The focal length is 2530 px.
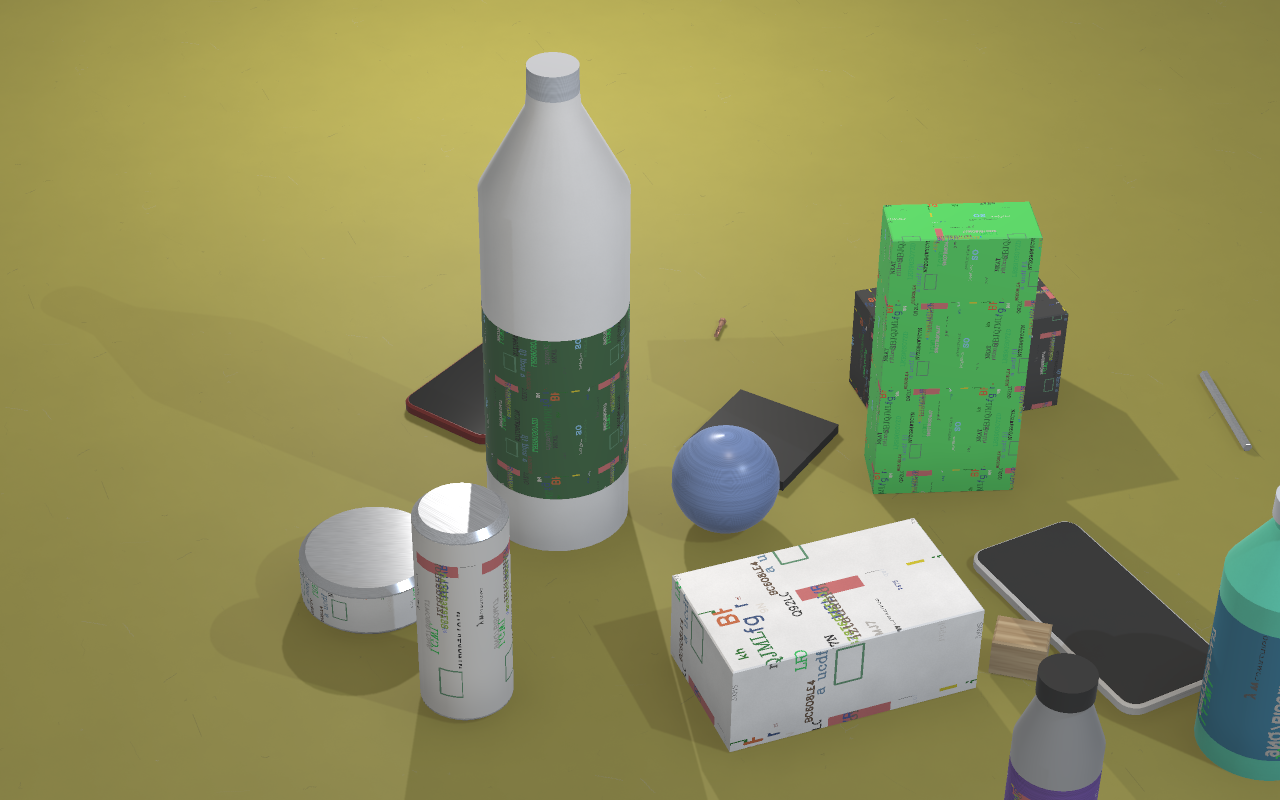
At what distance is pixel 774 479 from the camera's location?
5.056 ft

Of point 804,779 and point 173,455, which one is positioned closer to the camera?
point 804,779

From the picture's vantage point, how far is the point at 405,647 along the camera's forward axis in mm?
1477

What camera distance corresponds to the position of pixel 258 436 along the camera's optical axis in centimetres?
164.5

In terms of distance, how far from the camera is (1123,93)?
2.037 m

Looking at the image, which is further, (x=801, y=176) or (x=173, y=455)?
(x=801, y=176)

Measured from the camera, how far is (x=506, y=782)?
1.386m

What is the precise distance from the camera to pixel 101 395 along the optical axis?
1.681 m

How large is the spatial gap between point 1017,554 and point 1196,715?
16.7 centimetres

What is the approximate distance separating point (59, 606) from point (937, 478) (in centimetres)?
54.5

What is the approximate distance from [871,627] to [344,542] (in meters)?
0.321

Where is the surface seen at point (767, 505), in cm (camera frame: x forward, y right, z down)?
(154.2, 7.8, 6.4)

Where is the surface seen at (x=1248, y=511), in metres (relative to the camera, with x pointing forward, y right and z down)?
(1.590, 0.382, 0.070)

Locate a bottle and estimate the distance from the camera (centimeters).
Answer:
[1058,735], 125.1 centimeters

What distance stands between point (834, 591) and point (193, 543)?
15.92 inches

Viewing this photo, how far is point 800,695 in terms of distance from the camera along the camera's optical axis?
140.2cm

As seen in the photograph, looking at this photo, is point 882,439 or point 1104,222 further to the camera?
point 1104,222

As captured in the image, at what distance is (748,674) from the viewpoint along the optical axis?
1.377 metres

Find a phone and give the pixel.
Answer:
(1098, 615)
